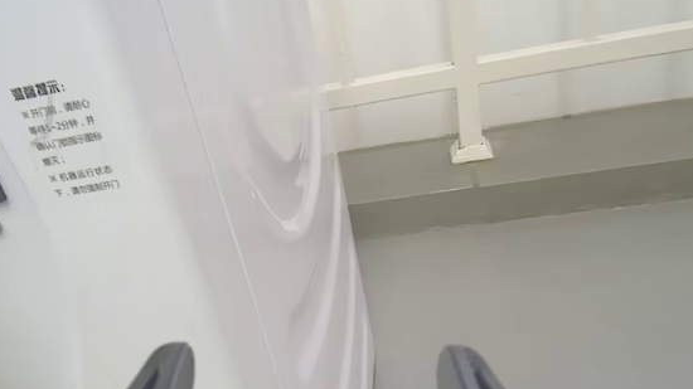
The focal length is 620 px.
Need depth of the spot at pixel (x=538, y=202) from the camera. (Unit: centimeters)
Estimated at 110.4 cm.
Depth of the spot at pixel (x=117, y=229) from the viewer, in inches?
About 10.1 in from the camera.
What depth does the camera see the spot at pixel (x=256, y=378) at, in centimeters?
The depth is 31.1 cm.
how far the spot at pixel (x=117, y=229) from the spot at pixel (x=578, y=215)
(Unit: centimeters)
Looks like 97.3 cm.
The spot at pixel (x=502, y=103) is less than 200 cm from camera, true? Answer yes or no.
Yes.
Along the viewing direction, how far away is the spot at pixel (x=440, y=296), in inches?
Close to 37.5 in.
